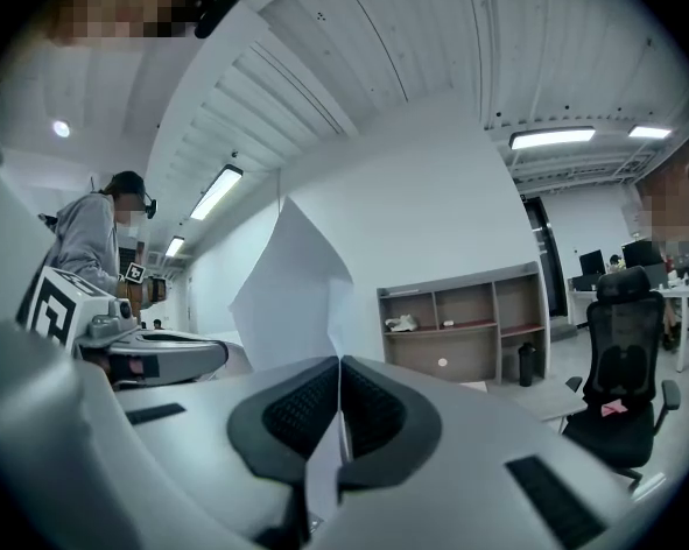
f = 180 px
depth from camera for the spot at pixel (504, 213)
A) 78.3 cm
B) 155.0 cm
A
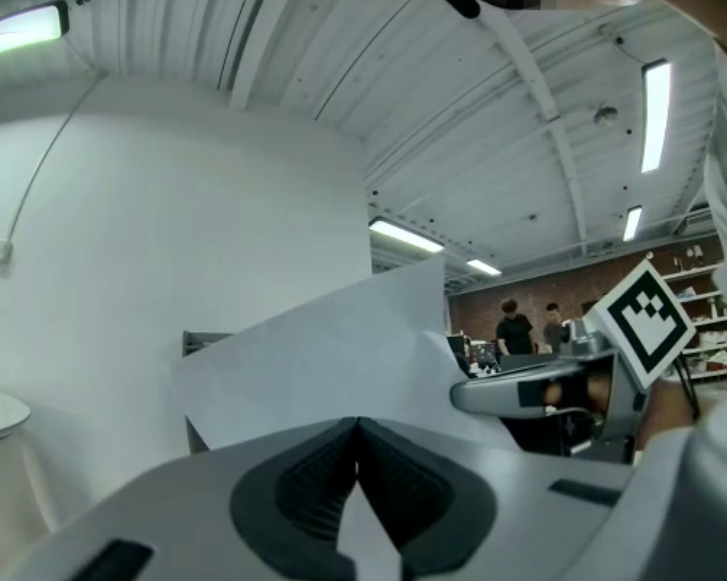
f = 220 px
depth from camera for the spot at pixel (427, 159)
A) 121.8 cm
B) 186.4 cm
B
